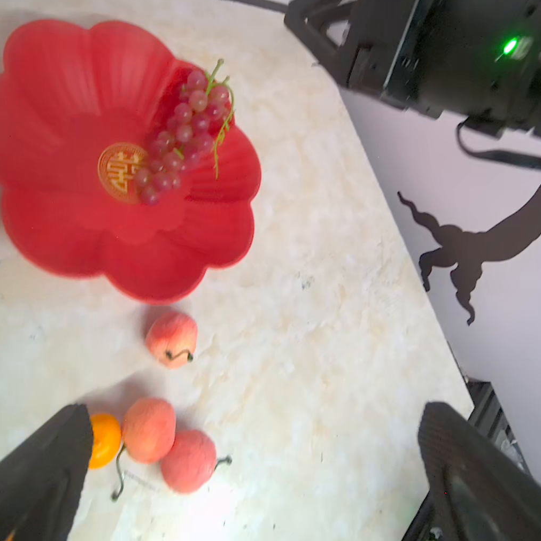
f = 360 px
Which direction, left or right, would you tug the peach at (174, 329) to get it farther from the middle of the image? left
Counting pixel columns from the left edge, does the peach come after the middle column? no
